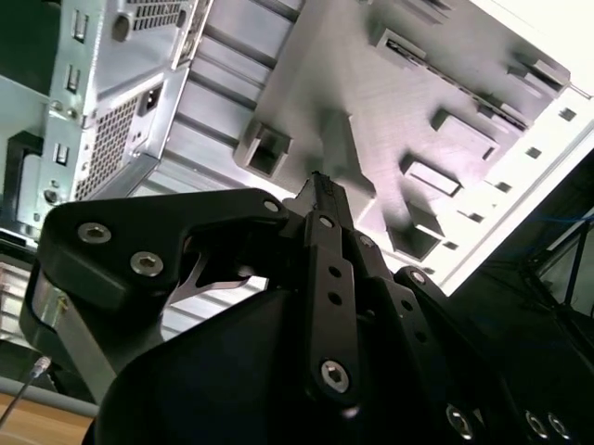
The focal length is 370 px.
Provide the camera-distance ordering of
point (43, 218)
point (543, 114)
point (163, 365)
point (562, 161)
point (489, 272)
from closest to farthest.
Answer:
point (163, 365) < point (43, 218) < point (543, 114) < point (562, 161) < point (489, 272)

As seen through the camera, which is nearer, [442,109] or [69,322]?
[69,322]

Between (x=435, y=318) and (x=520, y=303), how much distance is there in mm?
1623

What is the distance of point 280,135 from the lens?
32.3 cm

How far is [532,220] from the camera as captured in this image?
1240 mm

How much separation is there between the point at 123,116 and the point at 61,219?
7.46 inches

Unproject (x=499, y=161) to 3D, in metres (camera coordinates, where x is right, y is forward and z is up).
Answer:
(0.188, 0.336, 0.053)

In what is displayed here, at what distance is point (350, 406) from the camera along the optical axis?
0.063m

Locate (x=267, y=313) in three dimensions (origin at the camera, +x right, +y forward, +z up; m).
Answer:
(-0.006, 0.082, -0.021)

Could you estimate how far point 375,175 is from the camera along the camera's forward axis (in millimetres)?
345

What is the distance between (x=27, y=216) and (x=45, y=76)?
0.238ft

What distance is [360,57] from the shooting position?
0.293 m

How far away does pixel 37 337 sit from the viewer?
3.32 inches

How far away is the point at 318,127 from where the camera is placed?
1.062 feet

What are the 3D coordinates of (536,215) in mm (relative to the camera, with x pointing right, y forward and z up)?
(816, 1233, 13)

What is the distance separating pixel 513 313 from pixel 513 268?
29.0cm

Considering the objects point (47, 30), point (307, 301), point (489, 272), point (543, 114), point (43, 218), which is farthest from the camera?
point (489, 272)

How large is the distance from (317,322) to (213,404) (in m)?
0.026

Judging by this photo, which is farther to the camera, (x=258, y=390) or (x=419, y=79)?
(x=419, y=79)

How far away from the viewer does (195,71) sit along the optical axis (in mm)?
310

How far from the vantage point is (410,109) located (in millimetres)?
312

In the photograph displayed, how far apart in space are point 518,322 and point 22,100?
1.787m

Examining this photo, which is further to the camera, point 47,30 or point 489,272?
point 489,272
